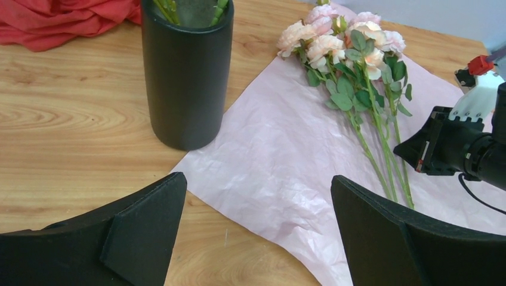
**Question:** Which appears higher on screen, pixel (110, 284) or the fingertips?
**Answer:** The fingertips.

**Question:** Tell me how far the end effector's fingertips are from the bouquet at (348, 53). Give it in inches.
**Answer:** 15.4 inches.

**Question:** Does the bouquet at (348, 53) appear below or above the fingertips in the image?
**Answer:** Above.

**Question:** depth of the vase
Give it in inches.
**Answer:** 7.9 inches.

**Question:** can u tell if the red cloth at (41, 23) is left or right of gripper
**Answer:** Left.

